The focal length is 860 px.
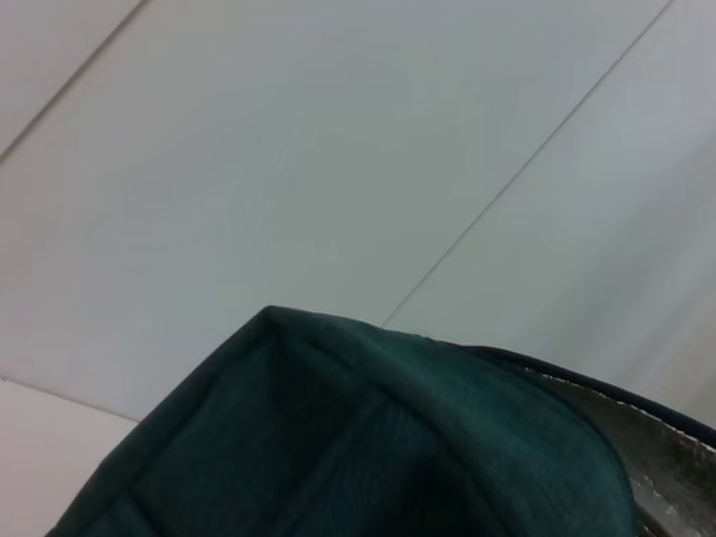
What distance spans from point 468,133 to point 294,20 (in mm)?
201

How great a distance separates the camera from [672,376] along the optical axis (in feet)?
4.63

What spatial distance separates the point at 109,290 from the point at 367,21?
0.702 ft

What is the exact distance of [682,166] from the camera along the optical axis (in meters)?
0.91

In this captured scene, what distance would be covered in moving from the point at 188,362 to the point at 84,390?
0.07 meters

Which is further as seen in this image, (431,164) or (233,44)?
(431,164)

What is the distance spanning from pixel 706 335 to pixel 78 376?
1130mm

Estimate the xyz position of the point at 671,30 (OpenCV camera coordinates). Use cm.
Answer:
(26.3, -20.0, 72.1)

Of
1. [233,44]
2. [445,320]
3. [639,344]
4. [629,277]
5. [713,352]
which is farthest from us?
[713,352]

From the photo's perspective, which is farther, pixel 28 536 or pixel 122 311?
pixel 122 311

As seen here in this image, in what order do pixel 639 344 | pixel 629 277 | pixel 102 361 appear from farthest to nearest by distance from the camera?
pixel 639 344
pixel 629 277
pixel 102 361

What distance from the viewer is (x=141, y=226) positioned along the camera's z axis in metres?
0.48

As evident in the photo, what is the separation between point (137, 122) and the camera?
442mm

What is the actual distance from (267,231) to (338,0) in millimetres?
153

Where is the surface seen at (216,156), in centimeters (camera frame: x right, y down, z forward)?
(-8.0, -6.3, 48.9)

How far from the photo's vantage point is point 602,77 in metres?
0.70

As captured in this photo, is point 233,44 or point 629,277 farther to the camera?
point 629,277

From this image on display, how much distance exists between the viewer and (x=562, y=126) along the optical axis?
0.70 meters

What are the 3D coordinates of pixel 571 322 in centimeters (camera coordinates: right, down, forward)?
(24.2, 6.2, 97.2)

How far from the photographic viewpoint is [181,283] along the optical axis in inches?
20.97

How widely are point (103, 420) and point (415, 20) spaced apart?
0.32 metres

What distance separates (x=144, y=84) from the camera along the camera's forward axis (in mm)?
431

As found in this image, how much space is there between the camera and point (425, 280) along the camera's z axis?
2.336 feet
